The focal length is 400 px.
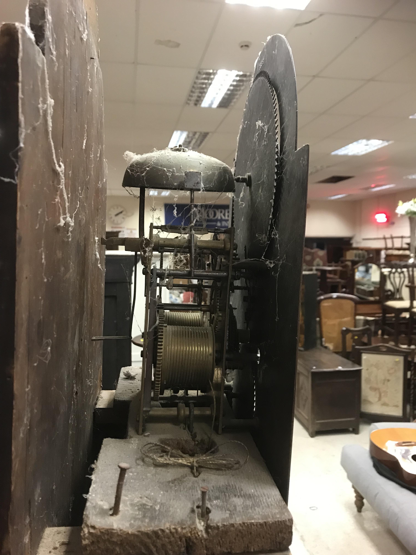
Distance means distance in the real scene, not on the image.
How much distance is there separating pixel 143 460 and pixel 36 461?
311 millimetres

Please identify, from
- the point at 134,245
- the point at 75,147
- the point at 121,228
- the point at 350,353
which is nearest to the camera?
the point at 75,147

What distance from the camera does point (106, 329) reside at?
253 cm

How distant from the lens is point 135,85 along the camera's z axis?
12.3ft

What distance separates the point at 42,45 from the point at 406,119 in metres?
4.98

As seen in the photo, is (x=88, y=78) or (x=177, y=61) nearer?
(x=88, y=78)

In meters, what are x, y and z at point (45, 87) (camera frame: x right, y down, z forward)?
(-0.28, -0.33, 0.70)

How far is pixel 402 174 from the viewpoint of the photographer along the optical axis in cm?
800

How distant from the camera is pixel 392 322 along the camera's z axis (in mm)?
5273

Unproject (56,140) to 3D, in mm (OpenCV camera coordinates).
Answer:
(-299, -270, 790)

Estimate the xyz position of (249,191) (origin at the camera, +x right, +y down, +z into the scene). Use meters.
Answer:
(0.15, -0.31, 1.43)

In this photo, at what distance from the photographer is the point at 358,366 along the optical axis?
3551mm

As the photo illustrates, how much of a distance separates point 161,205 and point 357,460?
9.03 feet

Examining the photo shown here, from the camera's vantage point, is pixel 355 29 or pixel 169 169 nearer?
pixel 169 169

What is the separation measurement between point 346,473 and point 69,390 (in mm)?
2461

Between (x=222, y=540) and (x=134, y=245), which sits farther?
(x=134, y=245)

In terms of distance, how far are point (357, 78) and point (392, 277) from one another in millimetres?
3465

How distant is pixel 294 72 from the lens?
1.06 m

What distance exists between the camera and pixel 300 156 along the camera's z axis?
95 cm

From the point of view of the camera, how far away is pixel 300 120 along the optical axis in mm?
4820

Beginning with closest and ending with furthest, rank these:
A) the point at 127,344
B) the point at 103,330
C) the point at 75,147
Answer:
the point at 75,147, the point at 103,330, the point at 127,344

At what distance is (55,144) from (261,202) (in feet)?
2.18

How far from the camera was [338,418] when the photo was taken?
11.7 ft
